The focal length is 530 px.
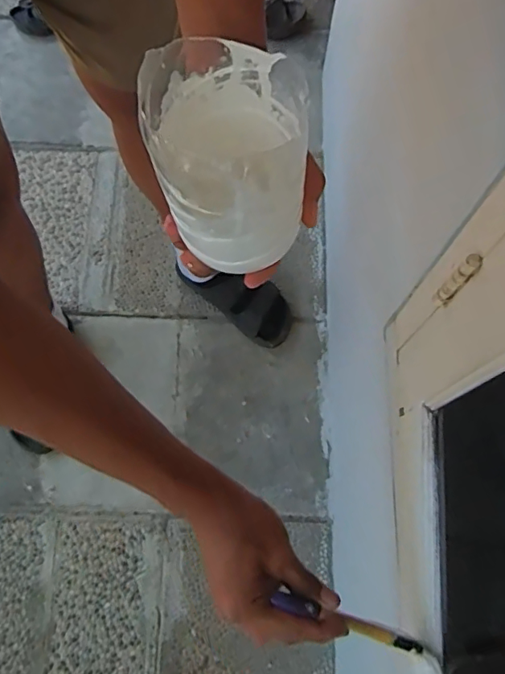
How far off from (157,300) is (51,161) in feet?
1.43

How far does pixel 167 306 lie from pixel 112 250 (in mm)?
183

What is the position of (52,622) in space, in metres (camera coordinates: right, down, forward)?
(-0.355, 0.508, 0.949)

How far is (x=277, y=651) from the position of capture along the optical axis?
3.085ft

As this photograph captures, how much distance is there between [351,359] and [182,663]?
63.2 centimetres

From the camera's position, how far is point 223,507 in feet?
1.32

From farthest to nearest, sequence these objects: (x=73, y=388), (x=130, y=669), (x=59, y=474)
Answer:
(x=59, y=474), (x=130, y=669), (x=73, y=388)

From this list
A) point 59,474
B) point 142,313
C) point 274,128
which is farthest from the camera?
point 142,313

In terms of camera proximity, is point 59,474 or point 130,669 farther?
point 59,474

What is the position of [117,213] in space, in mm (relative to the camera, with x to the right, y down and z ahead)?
(-308, -280, 1212)

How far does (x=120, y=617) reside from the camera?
95.3 cm

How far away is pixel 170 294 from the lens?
1153 mm

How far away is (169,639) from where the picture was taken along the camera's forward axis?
3.089 feet

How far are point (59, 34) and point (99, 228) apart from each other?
0.63 m

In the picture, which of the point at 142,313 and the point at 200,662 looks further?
the point at 142,313

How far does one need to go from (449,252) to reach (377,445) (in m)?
0.61

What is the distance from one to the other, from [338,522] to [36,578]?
561 millimetres

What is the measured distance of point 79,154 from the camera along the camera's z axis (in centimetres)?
126.2

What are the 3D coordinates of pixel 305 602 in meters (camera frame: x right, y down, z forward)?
(0.041, 0.204, 0.410)

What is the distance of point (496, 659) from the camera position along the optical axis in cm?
95.2

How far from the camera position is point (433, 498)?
0.49 metres

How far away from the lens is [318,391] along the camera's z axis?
1092mm

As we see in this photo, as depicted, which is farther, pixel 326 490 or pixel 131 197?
pixel 131 197
